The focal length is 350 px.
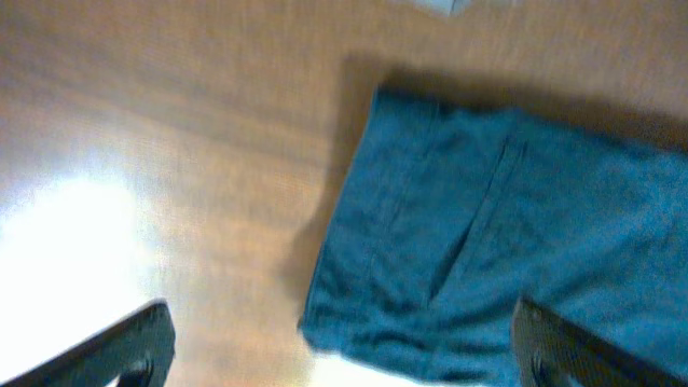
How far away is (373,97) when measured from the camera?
8.47 inches

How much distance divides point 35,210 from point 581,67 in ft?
1.30

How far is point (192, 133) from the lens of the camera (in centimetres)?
23.6

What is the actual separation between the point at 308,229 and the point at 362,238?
0.144 ft

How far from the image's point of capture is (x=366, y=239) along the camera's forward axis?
0.26 metres

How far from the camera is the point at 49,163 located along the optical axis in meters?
0.24

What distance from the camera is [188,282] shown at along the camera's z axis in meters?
0.28

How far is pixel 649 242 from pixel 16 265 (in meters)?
0.49

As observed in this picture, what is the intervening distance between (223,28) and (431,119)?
139 mm

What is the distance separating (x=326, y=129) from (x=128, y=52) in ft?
0.43

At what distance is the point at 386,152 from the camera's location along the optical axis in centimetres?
22.6

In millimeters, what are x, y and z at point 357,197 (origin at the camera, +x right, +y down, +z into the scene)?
(9, 3, 244)

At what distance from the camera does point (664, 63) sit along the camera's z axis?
24.0 centimetres

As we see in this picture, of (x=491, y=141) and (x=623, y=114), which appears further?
(x=623, y=114)

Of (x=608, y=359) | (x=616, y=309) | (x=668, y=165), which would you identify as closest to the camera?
(x=608, y=359)

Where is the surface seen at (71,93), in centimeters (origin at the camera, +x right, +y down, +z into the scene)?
(-17.3, -6.4, 22.0)

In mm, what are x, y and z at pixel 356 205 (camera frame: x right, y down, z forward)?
(9, 8, 246)

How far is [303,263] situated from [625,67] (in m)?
0.27

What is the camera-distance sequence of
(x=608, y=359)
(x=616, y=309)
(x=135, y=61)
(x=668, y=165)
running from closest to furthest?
(x=608, y=359) < (x=135, y=61) < (x=668, y=165) < (x=616, y=309)

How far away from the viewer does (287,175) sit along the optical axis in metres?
0.25

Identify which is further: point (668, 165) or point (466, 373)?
point (466, 373)

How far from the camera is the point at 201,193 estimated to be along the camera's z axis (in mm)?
254
